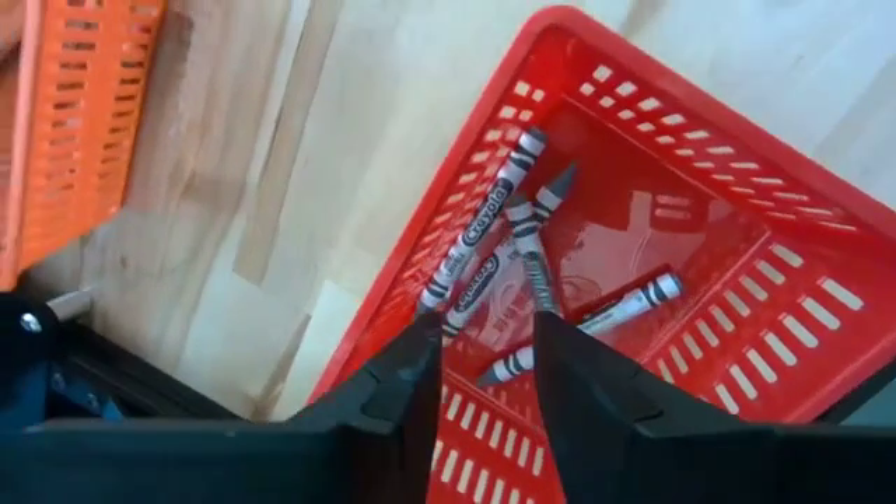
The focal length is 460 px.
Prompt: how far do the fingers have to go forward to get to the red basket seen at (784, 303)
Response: Still 25 millimetres.

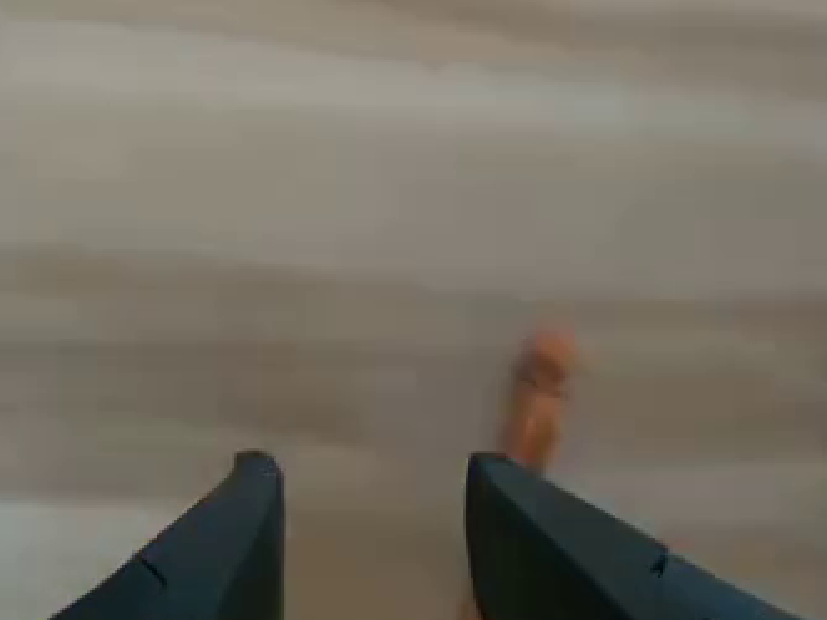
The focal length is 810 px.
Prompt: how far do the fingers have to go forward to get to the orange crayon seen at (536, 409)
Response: Still 67 millimetres.

